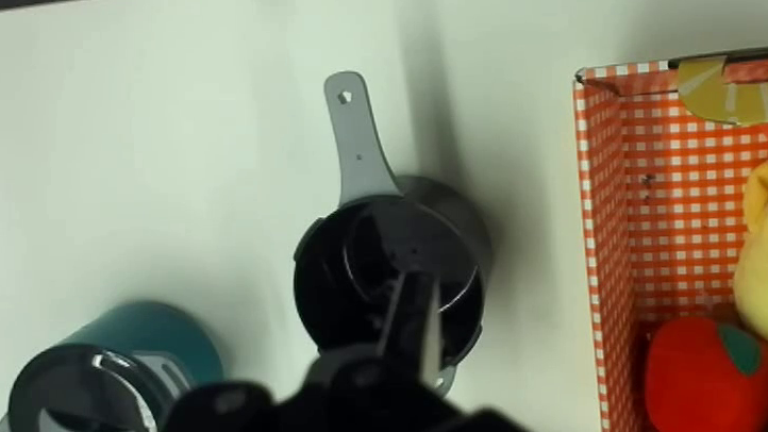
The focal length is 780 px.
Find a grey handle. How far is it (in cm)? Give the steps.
Pixel: (366, 173)
Edge pixels: (348, 72), (370, 196)
Size in the image = √((370 - 348)² + (196 - 72)²) = 126 px
Physical size ≈ 7.3 cm
Distance from the camera = focal length × physical size / size in the image = 780 × 7.3 / 126 = 45.2 cm
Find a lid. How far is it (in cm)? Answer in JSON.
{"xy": [92, 399], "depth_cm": 48.5}
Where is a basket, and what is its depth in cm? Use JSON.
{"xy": [664, 160], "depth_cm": 49.5}
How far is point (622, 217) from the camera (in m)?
0.491
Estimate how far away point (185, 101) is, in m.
0.530
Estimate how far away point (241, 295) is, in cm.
56.2
